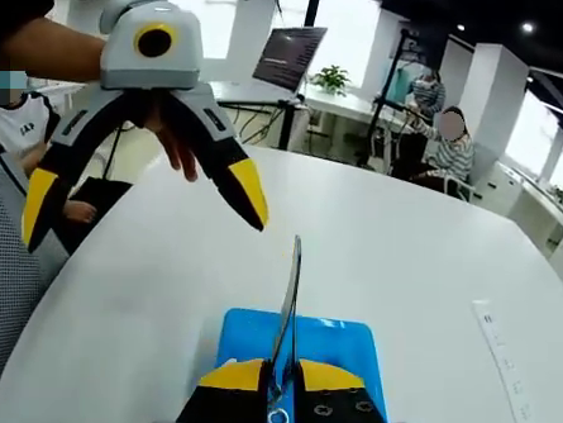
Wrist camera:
The spot at (98,296) has a depth from the camera of 224 mm.
Along the camera's viewing axis, the spot at (357,326) is 204 mm out.
The spot at (370,52) sits 3478 mm from the camera.
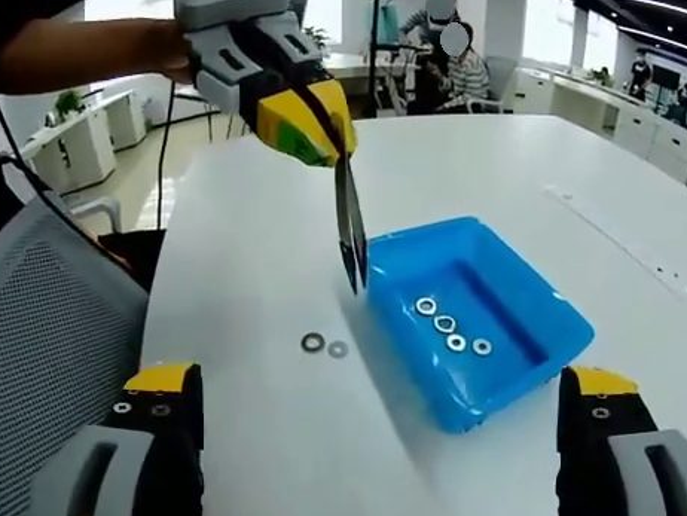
The spot at (489,14) has a depth from the camera of 2768 mm.
Along the camera's viewing axis, the spot at (544,26) is 3198 mm out.
The spot at (426,314) sits 259 mm from the camera.
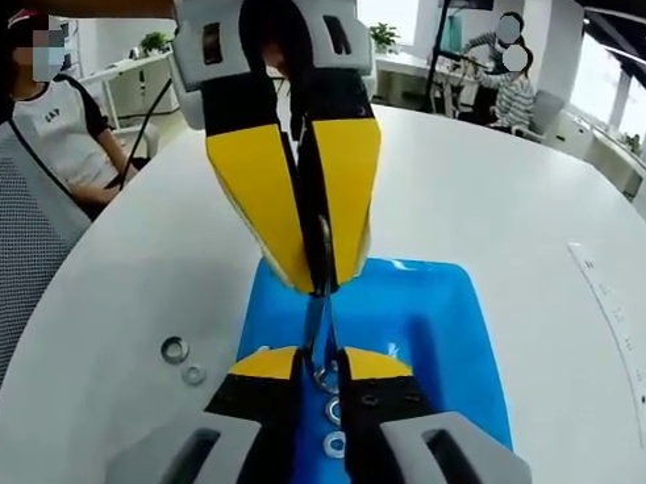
The spot at (155,42) has a depth from the camera of 2373 mm.
Along the camera's viewing axis, the spot at (392,241) is 247 mm out.
The spot at (357,387) sits 79 mm from the camera.
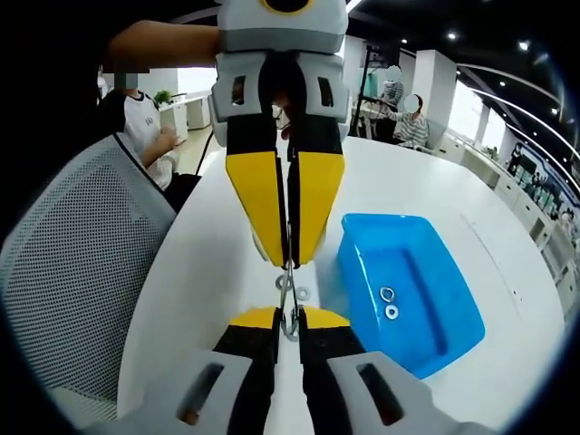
The spot at (257,181) has a depth from the camera of 73 mm.
Along the camera's viewing axis, the spot at (260,337) is 71 mm out.
The spot at (232,72) sits 82 mm from the camera.
